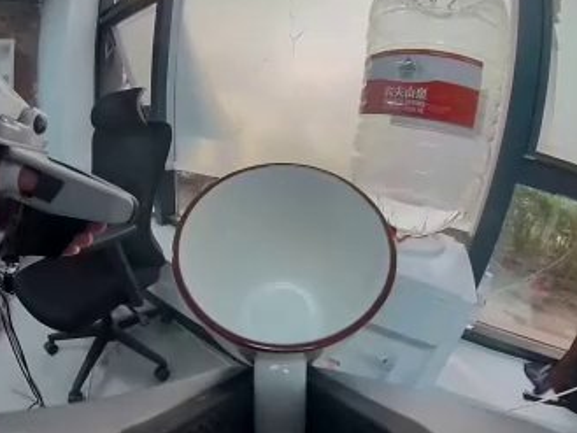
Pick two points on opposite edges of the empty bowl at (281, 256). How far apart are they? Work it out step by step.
True span ≈ 8.7 cm
Edge pixels: (172, 257), (393, 257)
Span in pixels = 393 − 172 = 221 px
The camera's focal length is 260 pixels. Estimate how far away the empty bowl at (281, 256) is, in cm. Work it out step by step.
Distance from the camera = focal length × true span / span in pixels = 260 × 8.7 / 221 = 10.2 cm
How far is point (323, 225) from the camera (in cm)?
11.3
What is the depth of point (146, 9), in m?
1.335
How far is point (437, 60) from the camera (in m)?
0.301
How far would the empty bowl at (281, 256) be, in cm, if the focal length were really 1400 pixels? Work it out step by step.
Distance from the camera = focal length × true span / span in pixels = 1400 × 8.7 / 221 = 55.1 cm
